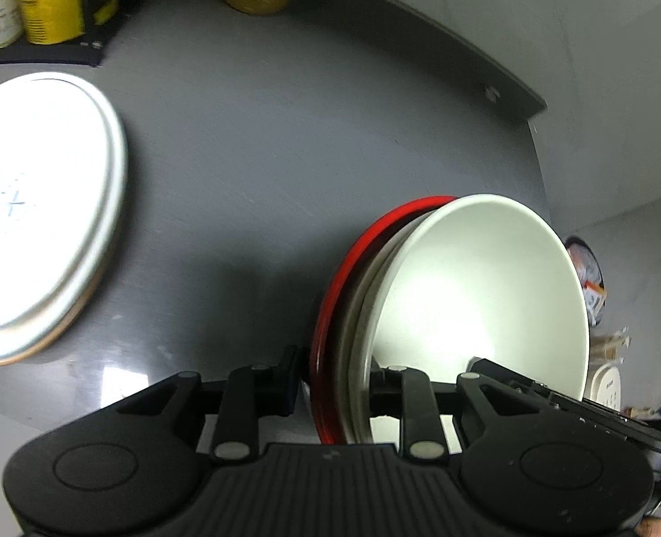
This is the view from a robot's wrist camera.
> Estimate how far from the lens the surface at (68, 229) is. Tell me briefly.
The surface at (68, 229) lies at roughly 159 mm from the camera.
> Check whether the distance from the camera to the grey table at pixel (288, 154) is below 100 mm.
no
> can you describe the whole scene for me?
a black two-fingered gripper reaches in from the bottom and grips the side of a stack of bowls on a smooth grey surface. a round white item sits off to the left, and part of a yellow container in a black holder shows in the top left corner. on the right there's a pale area with a few small items partly hidden behind the bowls.
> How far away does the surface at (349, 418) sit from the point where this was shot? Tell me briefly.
Looking through the camera, the surface at (349, 418) is about 111 mm away.
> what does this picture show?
a black gripper is holding a nested stack of bowls, with a white one and a red one among them, over a grey surface.
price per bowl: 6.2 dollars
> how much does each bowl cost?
each bowl costs 6.2 dollars.
